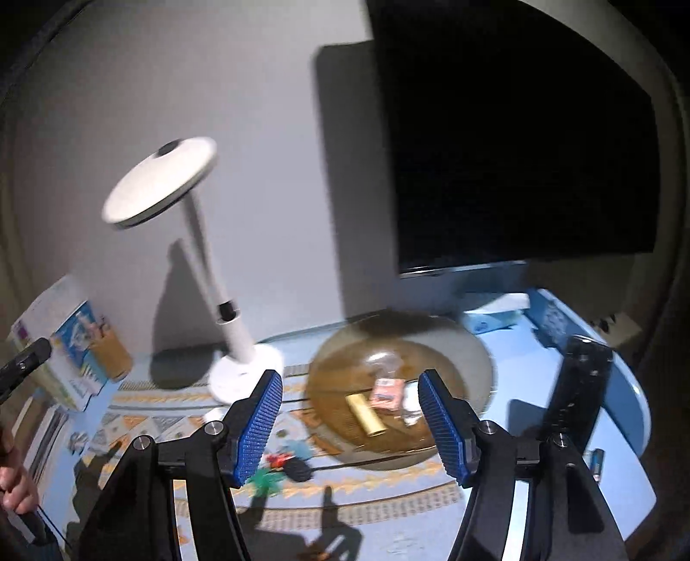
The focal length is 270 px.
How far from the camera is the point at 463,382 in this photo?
0.390 m

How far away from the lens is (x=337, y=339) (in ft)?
1.442

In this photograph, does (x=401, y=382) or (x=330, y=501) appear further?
(x=401, y=382)

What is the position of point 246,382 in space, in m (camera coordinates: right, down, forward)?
(-0.180, 0.137, 0.439)

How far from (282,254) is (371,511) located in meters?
0.427

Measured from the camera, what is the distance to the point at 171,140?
1.063ft

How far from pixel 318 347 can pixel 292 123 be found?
417mm

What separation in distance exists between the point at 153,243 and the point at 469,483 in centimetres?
58.2

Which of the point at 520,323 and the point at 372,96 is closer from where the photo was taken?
the point at 372,96

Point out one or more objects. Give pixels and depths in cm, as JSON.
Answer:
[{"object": "monitor", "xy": [518, 130], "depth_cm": 27.4}, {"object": "bowl", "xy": [388, 358], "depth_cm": 43.7}]

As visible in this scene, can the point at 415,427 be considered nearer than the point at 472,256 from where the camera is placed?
Yes

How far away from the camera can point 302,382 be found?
45.1 cm

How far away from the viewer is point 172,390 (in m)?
0.452

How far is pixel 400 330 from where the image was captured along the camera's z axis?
46.1 cm

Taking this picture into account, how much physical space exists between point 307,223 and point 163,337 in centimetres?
44.4

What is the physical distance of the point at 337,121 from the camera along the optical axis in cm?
35.4

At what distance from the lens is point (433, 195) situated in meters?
0.332

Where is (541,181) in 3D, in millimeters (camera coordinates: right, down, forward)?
(321, -206, 317)
